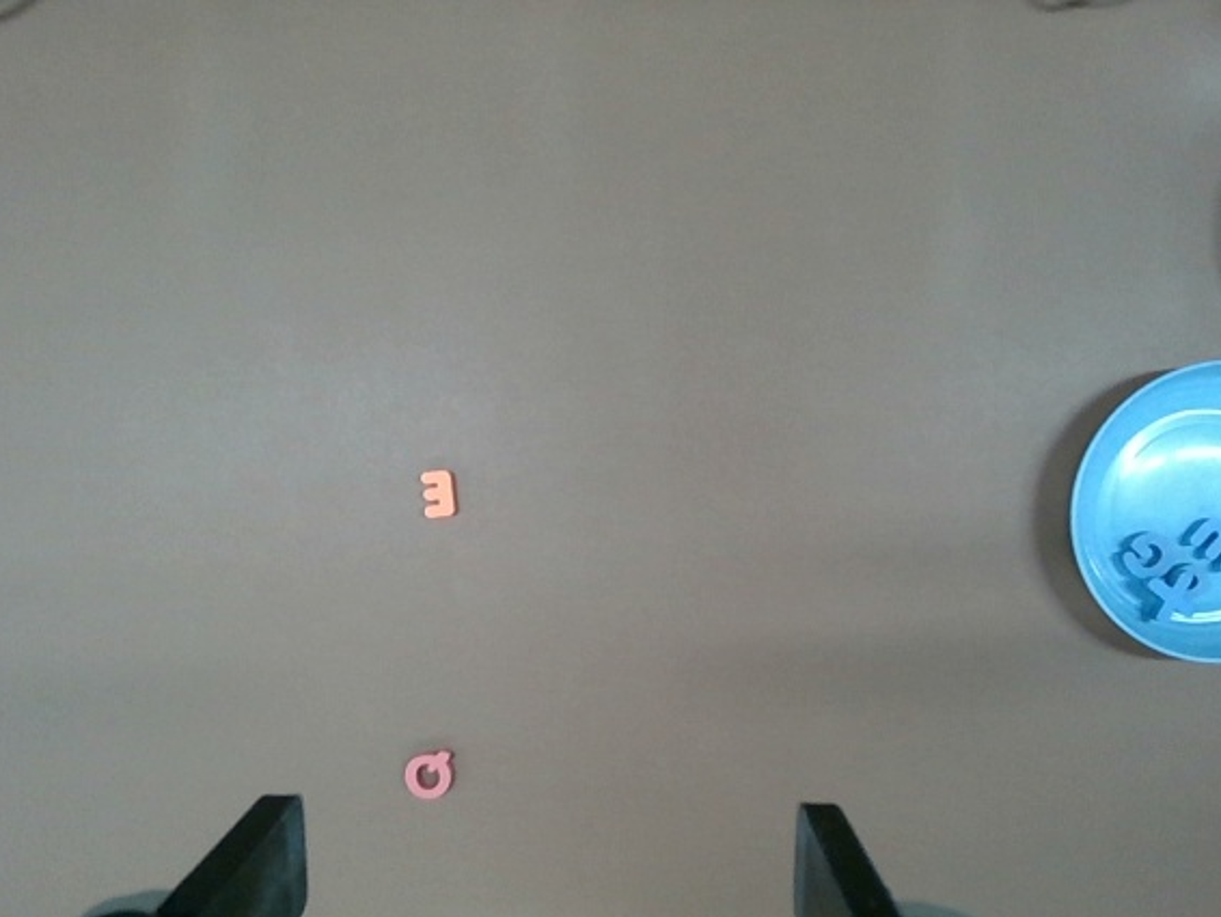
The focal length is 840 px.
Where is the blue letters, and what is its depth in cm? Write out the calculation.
Pixel: (1178, 566)
Opposite edges: (1178, 541), (1192, 611)
Span in pixels = √((1192 - 1178)² + (611 - 541)²) = 71 px
Real span ≈ 4.8 cm
Depth = focal length · real span / span in pixels = 840 · 4.8 / 71 = 56.8 cm
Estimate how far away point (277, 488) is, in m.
0.594
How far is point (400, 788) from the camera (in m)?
0.602
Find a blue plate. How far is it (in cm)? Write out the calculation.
Pixel: (1202, 434)
Opposite edges: (1178, 370), (1178, 657)
Span in pixels = 657 - 370 = 287 px
Real span ≈ 18.9 cm
Depth = focal length · real span / span in pixels = 840 · 18.9 / 287 = 55.3 cm
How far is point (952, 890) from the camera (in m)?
0.587
